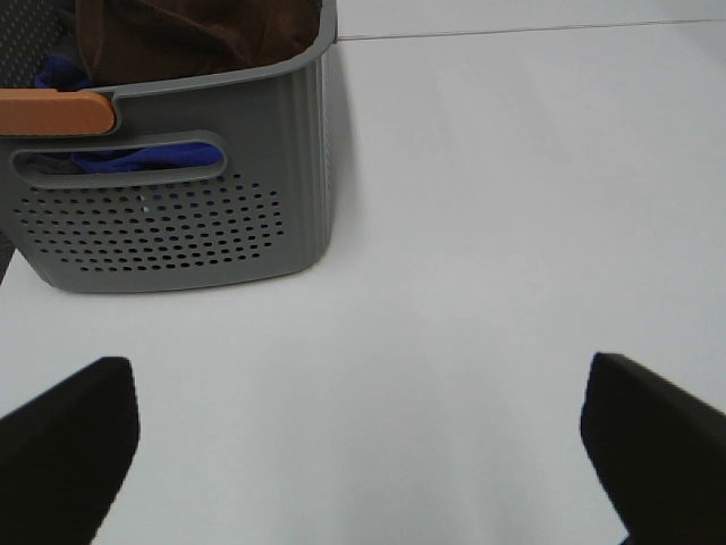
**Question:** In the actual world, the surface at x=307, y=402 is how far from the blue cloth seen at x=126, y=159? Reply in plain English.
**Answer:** approx 198 millimeters

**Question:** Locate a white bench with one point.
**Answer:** x=488, y=227

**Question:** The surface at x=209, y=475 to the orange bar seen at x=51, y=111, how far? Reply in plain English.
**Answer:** About 232 millimeters.

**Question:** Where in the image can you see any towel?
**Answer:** x=194, y=27

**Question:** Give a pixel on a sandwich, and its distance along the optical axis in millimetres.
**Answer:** I don't see any sandwich in this image.

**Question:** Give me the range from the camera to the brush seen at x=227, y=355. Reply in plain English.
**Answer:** No brush in view, so I can't say.

